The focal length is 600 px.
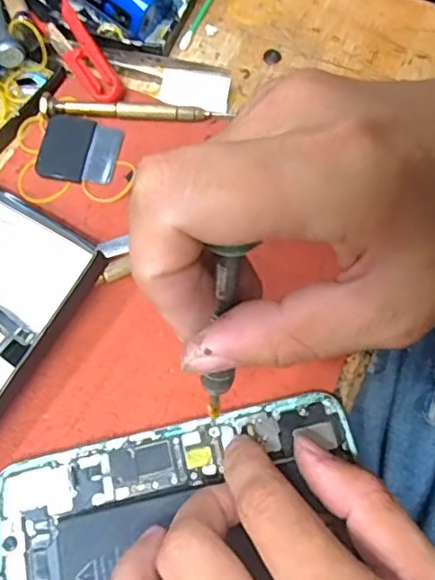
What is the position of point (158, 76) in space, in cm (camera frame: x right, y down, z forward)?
(-3.4, -12.4, 34.1)

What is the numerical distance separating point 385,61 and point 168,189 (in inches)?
10.45

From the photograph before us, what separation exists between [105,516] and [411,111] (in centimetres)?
19.4

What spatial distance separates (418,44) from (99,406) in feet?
0.900

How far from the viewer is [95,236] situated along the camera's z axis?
0.994ft

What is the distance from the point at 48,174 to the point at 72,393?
117mm

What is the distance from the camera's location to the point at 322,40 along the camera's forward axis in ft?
1.156

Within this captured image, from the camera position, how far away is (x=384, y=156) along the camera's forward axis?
13.7 centimetres

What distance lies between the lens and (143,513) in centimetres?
25.1

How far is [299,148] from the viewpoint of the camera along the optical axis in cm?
13.5

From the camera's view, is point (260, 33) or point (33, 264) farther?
point (260, 33)

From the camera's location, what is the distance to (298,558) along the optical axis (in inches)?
7.41

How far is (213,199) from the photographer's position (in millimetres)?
133

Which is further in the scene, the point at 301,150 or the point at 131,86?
the point at 131,86

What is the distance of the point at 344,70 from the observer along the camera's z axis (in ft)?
1.131

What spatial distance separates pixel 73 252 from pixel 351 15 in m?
0.228

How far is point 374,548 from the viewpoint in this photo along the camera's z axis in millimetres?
216

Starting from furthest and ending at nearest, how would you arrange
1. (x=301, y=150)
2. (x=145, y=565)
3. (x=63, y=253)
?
(x=63, y=253)
(x=145, y=565)
(x=301, y=150)

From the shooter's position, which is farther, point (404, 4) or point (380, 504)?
point (404, 4)

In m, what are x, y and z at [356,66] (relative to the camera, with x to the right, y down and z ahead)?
(0.082, -0.132, 0.345)

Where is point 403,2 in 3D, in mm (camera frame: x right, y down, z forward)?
(116, -180, 363)

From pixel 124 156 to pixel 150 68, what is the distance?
6.3 centimetres

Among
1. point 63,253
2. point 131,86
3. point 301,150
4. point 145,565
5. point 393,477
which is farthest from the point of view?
point 393,477
